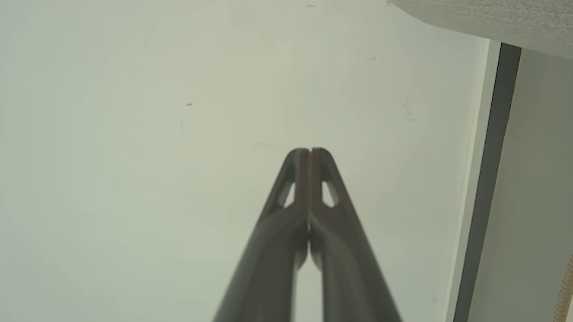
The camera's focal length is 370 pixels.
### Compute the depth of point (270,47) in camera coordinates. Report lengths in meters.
approximately 0.611m

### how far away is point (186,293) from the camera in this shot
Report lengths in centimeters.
approximately 84.1cm

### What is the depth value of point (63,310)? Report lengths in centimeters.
approximately 83.9cm

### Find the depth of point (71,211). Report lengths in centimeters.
approximately 72.6cm

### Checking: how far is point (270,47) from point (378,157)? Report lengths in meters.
approximately 0.296m

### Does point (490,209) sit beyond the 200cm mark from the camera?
no

